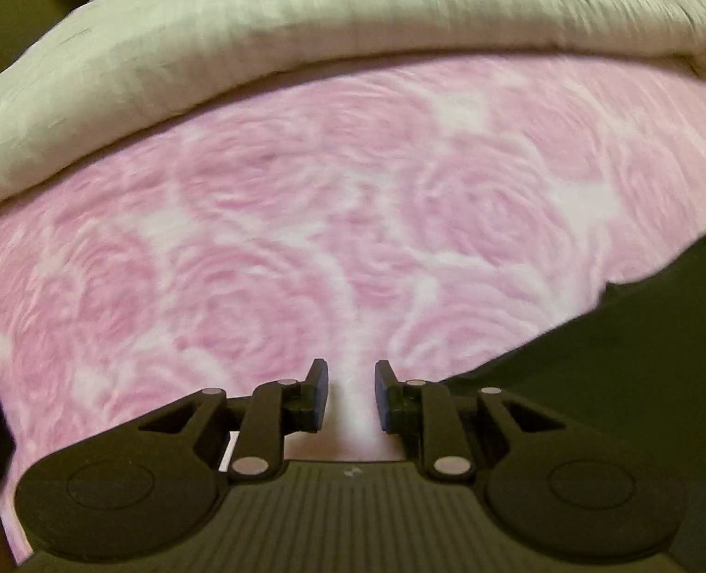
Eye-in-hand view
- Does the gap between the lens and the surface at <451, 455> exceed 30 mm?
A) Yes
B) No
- A
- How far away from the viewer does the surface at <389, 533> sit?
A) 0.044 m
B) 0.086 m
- A
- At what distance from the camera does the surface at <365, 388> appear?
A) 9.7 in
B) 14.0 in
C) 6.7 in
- C
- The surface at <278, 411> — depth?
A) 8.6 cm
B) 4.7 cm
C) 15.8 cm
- A
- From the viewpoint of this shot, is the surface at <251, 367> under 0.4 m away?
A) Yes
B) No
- A
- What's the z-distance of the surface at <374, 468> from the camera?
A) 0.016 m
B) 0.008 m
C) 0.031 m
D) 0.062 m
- D
